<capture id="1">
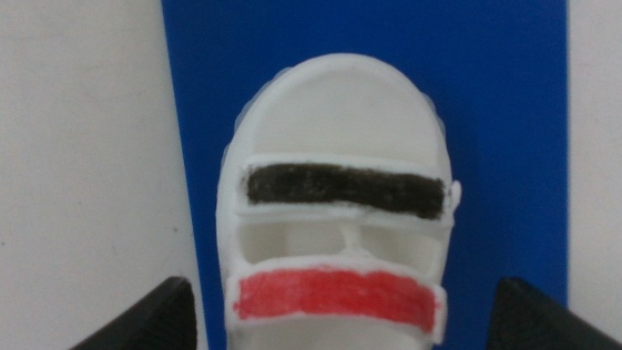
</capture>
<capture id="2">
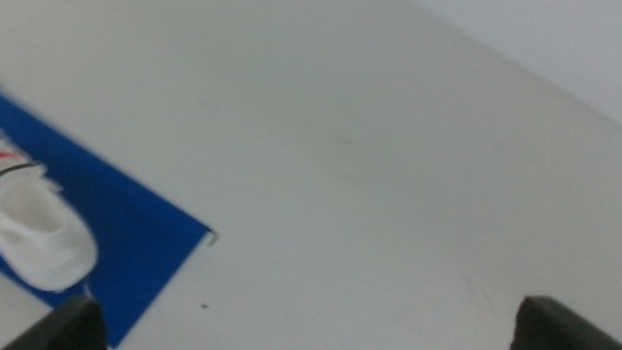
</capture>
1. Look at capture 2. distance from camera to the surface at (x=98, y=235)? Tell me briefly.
43.6 centimetres, roughly.
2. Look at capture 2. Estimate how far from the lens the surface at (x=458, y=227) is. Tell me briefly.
Close to 49.4 centimetres.
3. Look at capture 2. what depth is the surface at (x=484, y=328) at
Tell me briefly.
Approximately 45.4 centimetres.
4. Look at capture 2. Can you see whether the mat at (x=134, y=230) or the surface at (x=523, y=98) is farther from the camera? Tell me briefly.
The surface at (x=523, y=98).
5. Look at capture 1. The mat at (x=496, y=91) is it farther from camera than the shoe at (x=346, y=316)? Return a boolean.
true
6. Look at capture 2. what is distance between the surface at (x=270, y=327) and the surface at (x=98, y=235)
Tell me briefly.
It's about 12.8 centimetres.
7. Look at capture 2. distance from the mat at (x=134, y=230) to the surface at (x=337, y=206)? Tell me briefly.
roughly 14.3 centimetres
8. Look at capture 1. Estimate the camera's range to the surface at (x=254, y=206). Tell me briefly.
10.8 centimetres, roughly.
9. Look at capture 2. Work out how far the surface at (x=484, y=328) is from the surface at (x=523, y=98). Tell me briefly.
21.6 centimetres or so.
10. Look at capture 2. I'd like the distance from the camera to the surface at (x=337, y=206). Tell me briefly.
48.4 centimetres from the camera.
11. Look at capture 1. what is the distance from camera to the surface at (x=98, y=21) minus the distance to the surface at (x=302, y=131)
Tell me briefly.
The surface at (x=98, y=21) is farther by 2.3 centimetres.
